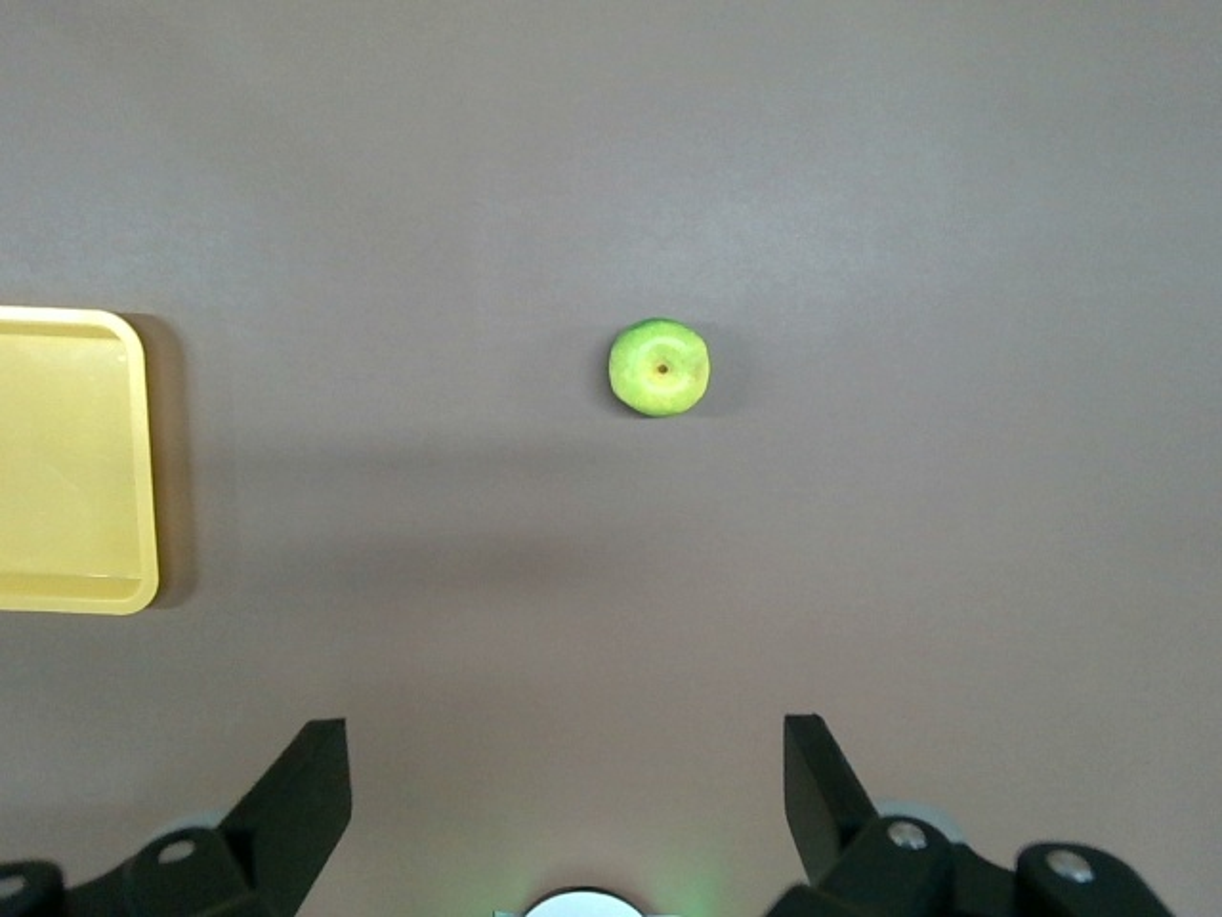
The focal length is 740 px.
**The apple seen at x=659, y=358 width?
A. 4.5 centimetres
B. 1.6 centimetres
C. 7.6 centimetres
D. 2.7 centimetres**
C

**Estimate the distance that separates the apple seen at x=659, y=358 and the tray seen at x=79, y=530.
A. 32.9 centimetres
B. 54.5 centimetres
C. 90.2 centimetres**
B

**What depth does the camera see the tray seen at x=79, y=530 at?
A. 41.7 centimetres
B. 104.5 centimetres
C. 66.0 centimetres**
C

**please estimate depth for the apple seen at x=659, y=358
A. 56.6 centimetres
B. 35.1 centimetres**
A

